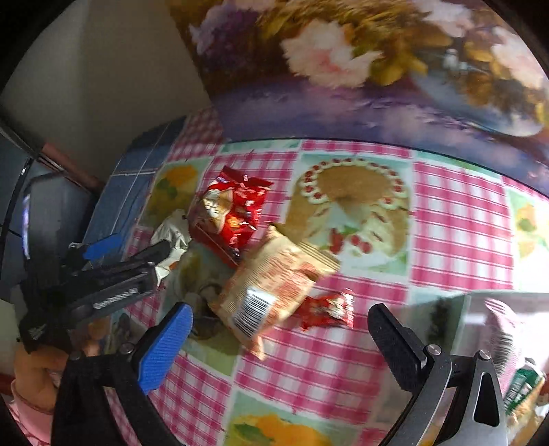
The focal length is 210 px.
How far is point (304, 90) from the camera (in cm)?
16.9
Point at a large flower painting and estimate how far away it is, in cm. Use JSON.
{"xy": [307, 68], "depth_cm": 14.7}
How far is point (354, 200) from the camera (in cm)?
17.8
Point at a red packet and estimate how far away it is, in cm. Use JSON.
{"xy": [334, 308], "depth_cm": 14.2}
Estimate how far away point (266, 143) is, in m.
0.241
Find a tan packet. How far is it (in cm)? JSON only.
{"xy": [273, 279], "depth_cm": 14.1}
